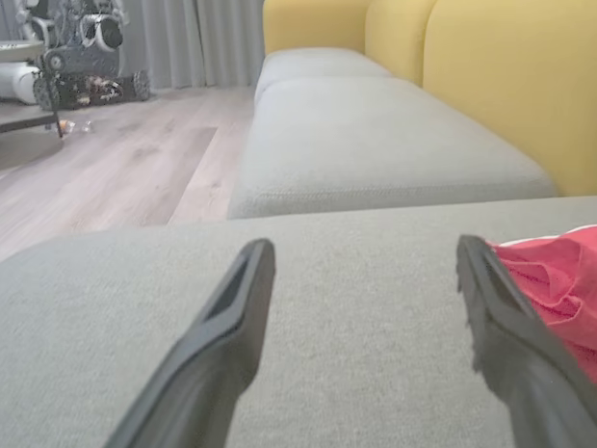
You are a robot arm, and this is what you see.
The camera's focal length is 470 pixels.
more distant of the surface at [245, 71] / the surface at [377, 410]: surface at [245, 71]
more distant of the surface at [252, 139] / the surface at [73, 368]: surface at [252, 139]
more distant of the surface at [450, 202] / the surface at [3, 182]: surface at [3, 182]
3D dist the surface at [252, 139] to the surface at [450, 202] (meters): 0.484
direct distance the surface at [377, 410]–the surface at [245, 71] (meters): 3.786
the surface at [151, 126] camera distance (meters): 2.625
